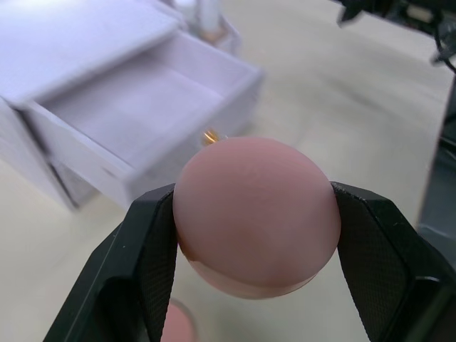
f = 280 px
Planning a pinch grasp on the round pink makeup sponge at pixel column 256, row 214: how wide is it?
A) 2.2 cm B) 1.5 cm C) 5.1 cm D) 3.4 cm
C
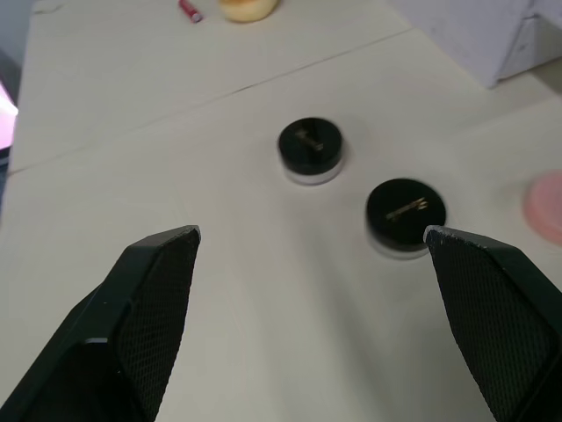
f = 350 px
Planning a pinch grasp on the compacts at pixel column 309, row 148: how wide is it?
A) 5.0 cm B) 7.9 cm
A
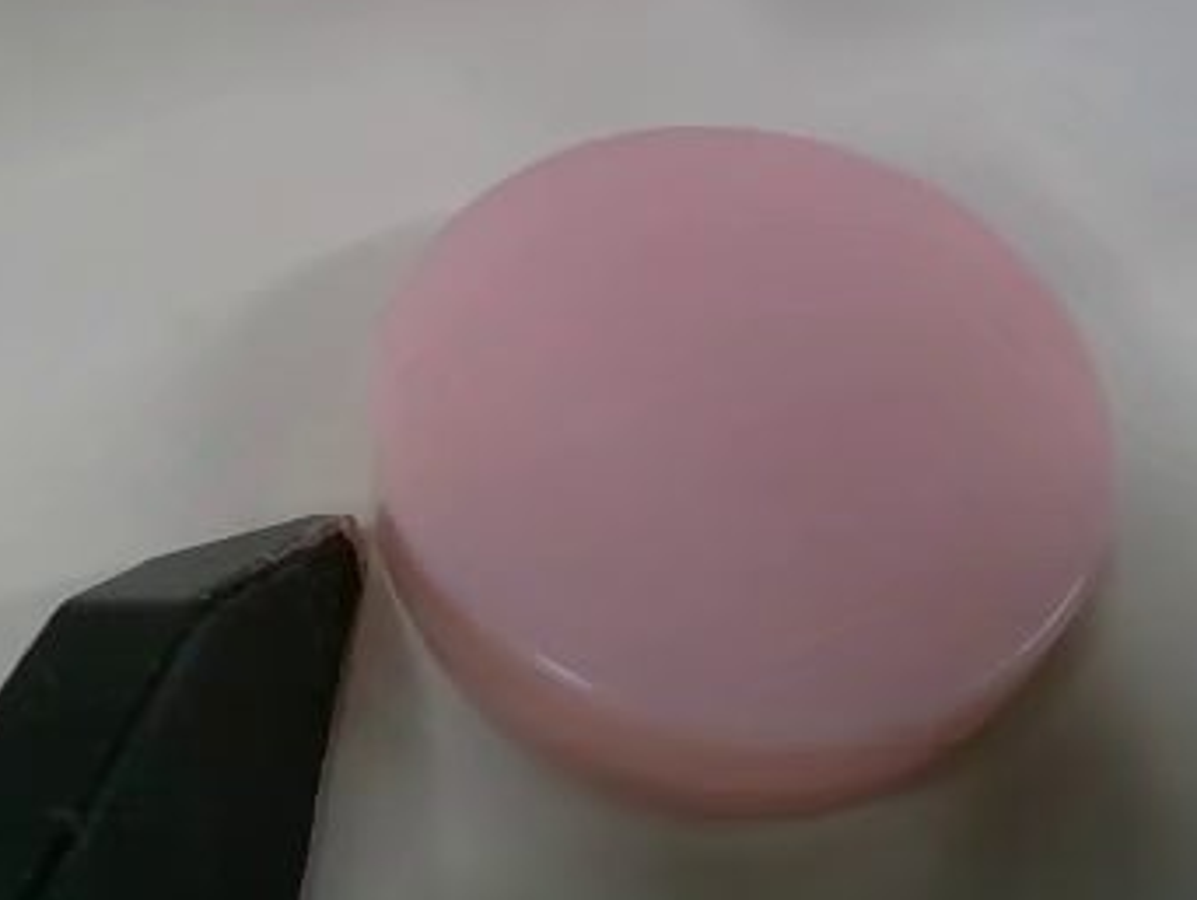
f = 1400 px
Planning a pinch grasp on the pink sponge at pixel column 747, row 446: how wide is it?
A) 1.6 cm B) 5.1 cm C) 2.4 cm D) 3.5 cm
B
